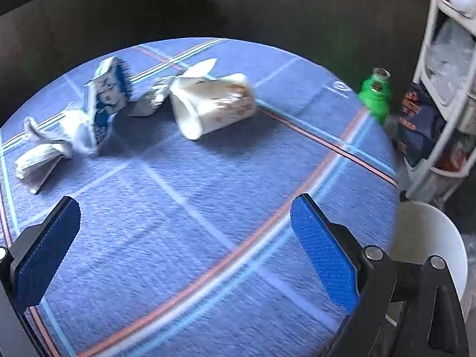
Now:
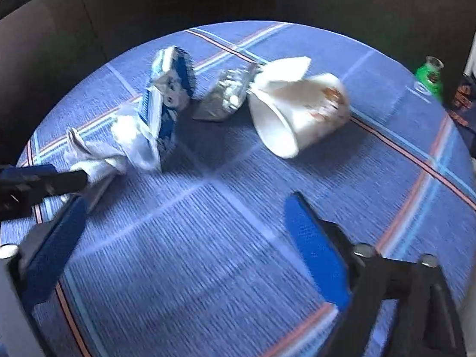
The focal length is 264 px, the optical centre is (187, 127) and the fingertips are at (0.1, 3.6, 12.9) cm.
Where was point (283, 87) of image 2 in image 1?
[193, 83]
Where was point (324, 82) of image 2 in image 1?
[233, 80]
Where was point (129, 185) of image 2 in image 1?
[73, 166]
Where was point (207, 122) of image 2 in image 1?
[138, 118]
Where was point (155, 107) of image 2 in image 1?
[90, 99]
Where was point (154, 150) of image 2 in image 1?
[91, 135]
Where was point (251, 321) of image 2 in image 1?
[163, 269]
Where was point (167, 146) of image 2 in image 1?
[104, 135]
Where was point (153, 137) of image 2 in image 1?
[89, 124]
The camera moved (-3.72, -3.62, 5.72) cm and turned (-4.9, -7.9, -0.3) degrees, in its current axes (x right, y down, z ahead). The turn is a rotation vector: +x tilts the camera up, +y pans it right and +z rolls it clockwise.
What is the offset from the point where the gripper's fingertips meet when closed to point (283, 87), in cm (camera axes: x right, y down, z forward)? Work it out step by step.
Same point in image 1: (193, 83)
Lens distortion: too large to triangulate
Depth by eye ≈ 22.6 cm
Right of the camera ≈ 8.7 cm
Down from the camera ≈ -3.6 cm
Offset = (right, down, depth) - fingertips = (8.7, -3.6, 22.6) - (0.1, 3.6, 12.9) = (8.6, -7.2, 9.7) cm
If I closed now, would that point be between the fingertips? no
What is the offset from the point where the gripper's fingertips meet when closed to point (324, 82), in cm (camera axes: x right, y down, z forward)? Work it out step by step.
Same point in image 1: (233, 80)
Lens distortion: too large to triangulate
Depth by eye ≈ 22.1 cm
Right of the camera ≈ 12.8 cm
Down from the camera ≈ -4.2 cm
Offset = (right, down, depth) - fingertips = (12.8, -4.2, 22.1) - (0.1, 3.6, 12.9) = (12.7, -7.8, 9.2) cm
If I closed now, would that point be between the fingertips? no
